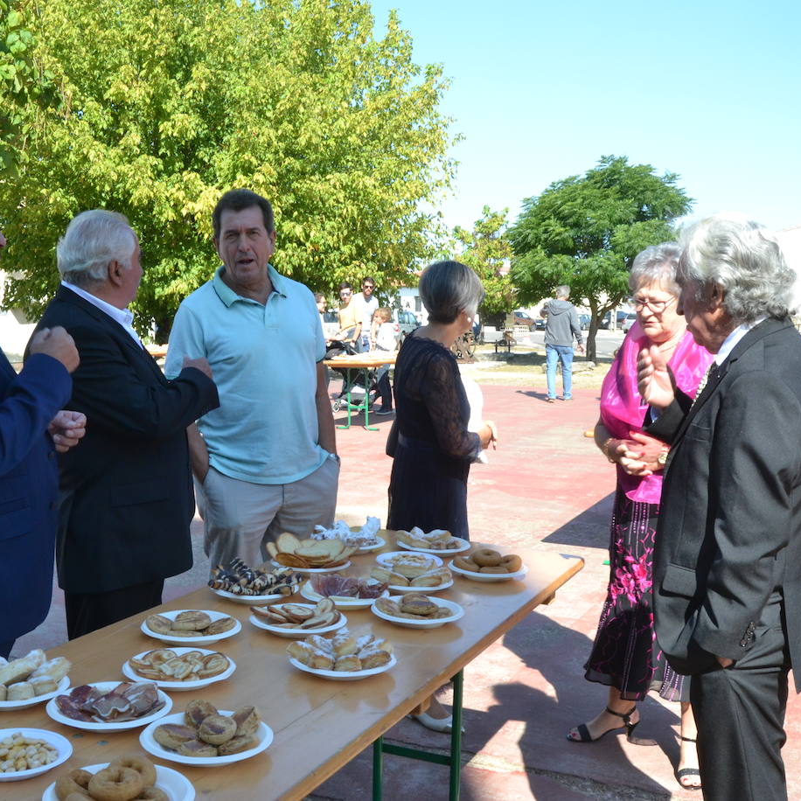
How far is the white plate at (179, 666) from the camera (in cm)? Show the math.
Edge pixels: (122, 669), (234, 669)
Actual size ~ 23.5 cm
Size in pixels = 234 - 122 = 112 px
Focal length ~ 990 px
Depth = focal length * actual size / size in pixels = 990 * 23.5 / 112 = 207.7 cm
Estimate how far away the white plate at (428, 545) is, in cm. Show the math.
Edge pixels: (396, 544), (470, 544)
Actual size ~ 24.3 cm
Size in pixels = 470 - 396 = 74 px
Depth = focal length * actual size / size in pixels = 990 * 24.3 / 74 = 325.1 cm
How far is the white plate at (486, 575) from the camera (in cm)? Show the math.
Edge pixels: (447, 566), (528, 570)
Actual size ~ 23.9 cm
Size in pixels = sqrt((528 - 447)**2 + (570 - 566)**2) = 81 px
Depth = focal length * actual size / size in pixels = 990 * 23.9 / 81 = 292.1 cm
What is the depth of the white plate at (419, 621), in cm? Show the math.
Edge pixels: (370, 610), (463, 614)
Actual size ~ 23.3 cm
Size in pixels = sqrt((463 - 370)**2 + (614 - 610)**2) = 93 px
Depth = focal length * actual size / size in pixels = 990 * 23.3 / 93 = 248.0 cm
